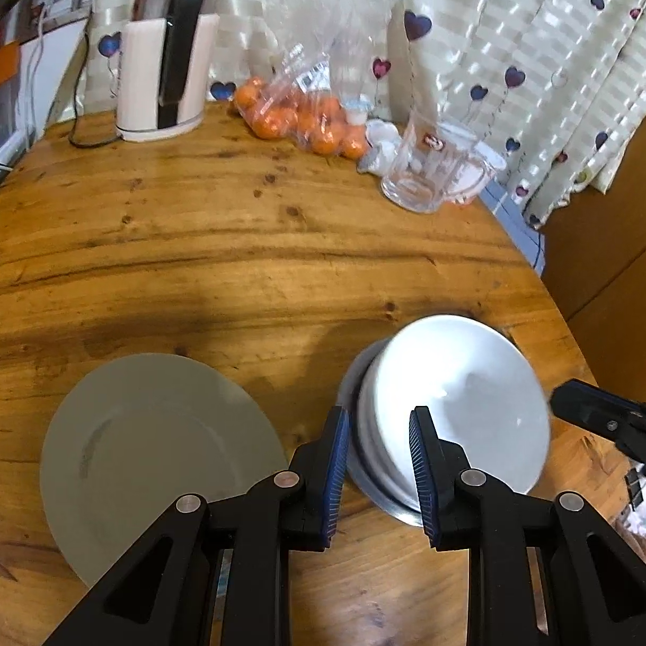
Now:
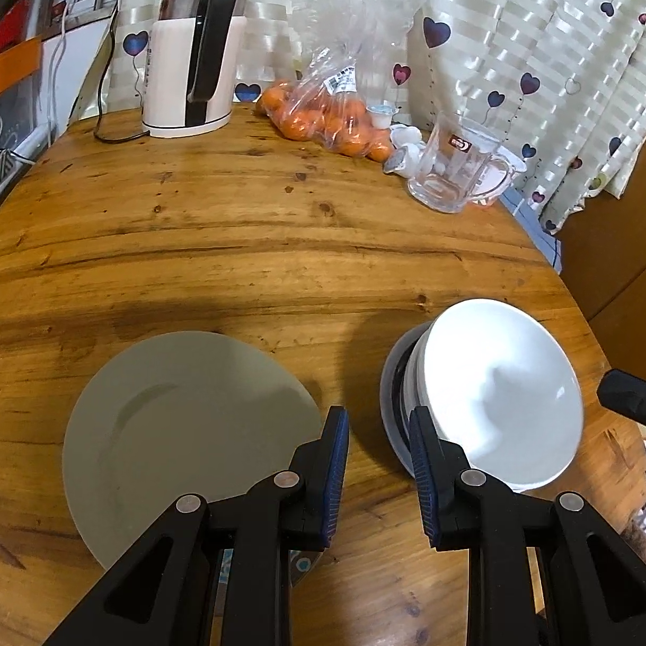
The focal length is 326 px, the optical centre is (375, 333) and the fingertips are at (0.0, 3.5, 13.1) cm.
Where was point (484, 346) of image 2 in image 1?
[446, 364]
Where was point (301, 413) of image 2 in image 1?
[261, 432]
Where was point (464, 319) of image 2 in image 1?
[421, 336]
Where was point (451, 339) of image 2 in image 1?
[408, 356]
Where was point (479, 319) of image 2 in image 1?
[437, 335]
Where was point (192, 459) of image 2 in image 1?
[161, 476]
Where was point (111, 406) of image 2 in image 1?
[83, 426]
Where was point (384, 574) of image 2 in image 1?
[348, 586]
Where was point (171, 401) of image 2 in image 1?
[138, 421]
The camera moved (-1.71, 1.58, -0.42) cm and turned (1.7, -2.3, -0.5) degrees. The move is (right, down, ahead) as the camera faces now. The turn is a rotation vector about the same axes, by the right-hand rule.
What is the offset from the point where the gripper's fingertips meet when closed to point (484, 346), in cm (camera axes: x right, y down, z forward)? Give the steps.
Match in image 1: (446, 364)
Lens distortion: small
Corrected for the turn = (446, 364) rotated by (-1.7, 2.3, 0.5) degrees = (460, 375)
Disparity in y = 375 − 346 = 29 px
Pixels from centre = 375 − 333 = 42 px
Depth = (focal length × move down − pixels from centre × move ahead) ÷ disparity = (326 × 1.58 − 42 × (-0.42)) ÷ 29 = (515.08 − (-17.64)) ÷ 29 = 532.72 ÷ 29 = 18.4 cm
Right of the camera ≈ 6.4 cm
Down from the camera ≈ 0.8 cm
Offset = (right, down, depth) − fingertips = (6.4, 0.8, 18.4) − (0.0, 3.5, 13.1) = (6.4, -2.7, 5.3) cm
Between the fingers? no
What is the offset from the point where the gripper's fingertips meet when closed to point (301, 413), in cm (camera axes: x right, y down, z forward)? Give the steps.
Match in image 1: (261, 432)
Lens distortion: too large to triangulate
Depth by eye ≈ 16.4 cm
Right of the camera ≈ -3.9 cm
Down from the camera ≈ 4.2 cm
Offset = (right, down, depth) − fingertips = (-3.9, 4.2, 16.4) − (0.0, 3.5, 13.1) = (-3.9, 0.7, 3.3) cm
Between the fingers? no
